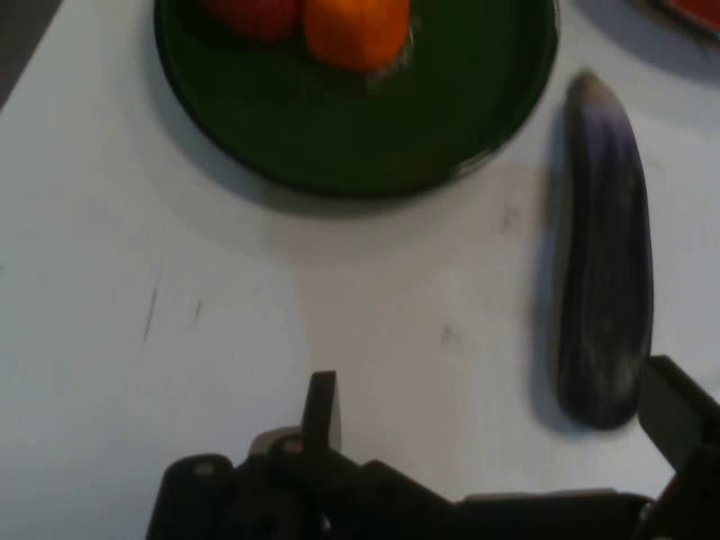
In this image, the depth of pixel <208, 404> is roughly 341 millimetres.
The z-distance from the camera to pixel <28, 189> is 365 millimetres.
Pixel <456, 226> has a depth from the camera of 373 millimetres.
